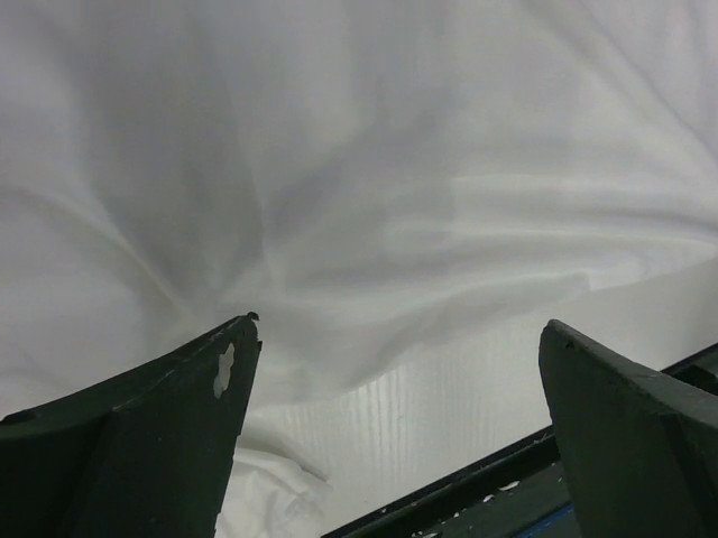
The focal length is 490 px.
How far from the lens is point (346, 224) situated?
0.176 meters

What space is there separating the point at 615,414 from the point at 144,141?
0.449 feet

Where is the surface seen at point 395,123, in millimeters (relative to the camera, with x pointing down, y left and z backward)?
(-50, -13, -166)

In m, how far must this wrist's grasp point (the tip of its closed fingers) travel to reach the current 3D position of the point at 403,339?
0.067

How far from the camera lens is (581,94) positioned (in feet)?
0.628

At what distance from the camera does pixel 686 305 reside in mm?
305

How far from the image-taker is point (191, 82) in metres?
0.137

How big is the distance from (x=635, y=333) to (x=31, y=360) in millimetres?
310

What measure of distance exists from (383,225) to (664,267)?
19.5cm

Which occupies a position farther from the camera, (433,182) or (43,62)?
(433,182)

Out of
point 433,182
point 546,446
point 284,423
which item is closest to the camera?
point 433,182

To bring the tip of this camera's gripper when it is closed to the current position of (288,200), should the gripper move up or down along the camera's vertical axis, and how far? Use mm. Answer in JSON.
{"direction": "up", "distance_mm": 42}

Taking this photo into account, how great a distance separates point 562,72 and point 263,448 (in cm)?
19.8

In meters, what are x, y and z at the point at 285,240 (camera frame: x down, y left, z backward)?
(-0.010, 0.025, -0.170)

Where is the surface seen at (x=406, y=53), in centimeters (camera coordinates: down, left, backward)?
(-7.0, -1.6, -15.6)

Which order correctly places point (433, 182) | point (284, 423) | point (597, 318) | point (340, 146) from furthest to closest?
1. point (597, 318)
2. point (284, 423)
3. point (433, 182)
4. point (340, 146)

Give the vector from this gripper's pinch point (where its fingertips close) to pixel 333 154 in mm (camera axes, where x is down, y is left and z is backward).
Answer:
(-58, 19, -14)

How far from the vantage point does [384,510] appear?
0.273m

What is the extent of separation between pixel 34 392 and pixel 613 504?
0.168 metres

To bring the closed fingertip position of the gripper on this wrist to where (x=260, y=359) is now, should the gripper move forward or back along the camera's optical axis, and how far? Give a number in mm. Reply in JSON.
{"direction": "forward", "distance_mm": 40}

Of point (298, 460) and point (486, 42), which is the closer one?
point (486, 42)

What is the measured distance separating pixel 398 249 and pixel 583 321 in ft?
0.455

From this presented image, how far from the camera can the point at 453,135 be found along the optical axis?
177 mm

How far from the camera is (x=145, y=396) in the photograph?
9.0cm

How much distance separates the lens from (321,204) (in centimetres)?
16.9

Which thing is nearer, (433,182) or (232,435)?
(232,435)

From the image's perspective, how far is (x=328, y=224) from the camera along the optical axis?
174 millimetres
